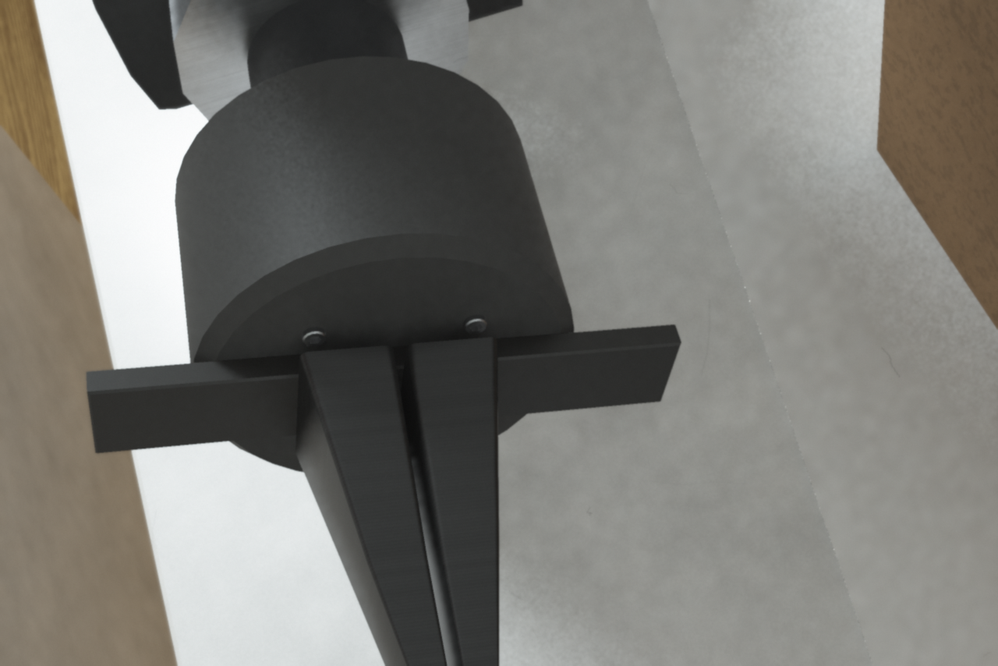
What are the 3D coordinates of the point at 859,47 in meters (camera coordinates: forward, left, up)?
(0.521, -0.124, 0.098)

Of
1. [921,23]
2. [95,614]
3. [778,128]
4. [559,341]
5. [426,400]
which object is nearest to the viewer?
[426,400]

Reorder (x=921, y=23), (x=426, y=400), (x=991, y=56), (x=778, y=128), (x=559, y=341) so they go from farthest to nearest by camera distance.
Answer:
1. (x=778, y=128)
2. (x=921, y=23)
3. (x=991, y=56)
4. (x=559, y=341)
5. (x=426, y=400)

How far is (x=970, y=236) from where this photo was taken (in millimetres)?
451

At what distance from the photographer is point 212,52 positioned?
0.39 metres

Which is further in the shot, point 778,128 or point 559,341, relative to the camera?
point 778,128

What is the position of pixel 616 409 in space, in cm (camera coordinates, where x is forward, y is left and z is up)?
(47.5, -3.7, -2.4)

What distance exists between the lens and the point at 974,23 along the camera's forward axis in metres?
0.38

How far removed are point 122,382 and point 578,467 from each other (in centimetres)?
19.4

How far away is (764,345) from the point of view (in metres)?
0.47

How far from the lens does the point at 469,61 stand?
55.1cm

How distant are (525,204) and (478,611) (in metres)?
0.09

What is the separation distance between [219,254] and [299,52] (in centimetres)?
7.3

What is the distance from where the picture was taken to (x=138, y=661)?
1.02 meters

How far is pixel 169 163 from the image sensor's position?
55.5 centimetres

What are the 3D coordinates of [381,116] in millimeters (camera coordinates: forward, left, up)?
(320, 25, 46)

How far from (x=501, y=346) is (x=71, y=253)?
984mm

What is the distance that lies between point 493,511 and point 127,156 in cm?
31.3

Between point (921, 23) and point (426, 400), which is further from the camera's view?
point (921, 23)

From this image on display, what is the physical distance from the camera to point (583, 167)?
0.52 m

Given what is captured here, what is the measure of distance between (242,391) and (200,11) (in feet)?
0.37

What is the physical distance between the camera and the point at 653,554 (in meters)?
0.45

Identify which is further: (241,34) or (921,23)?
(921,23)
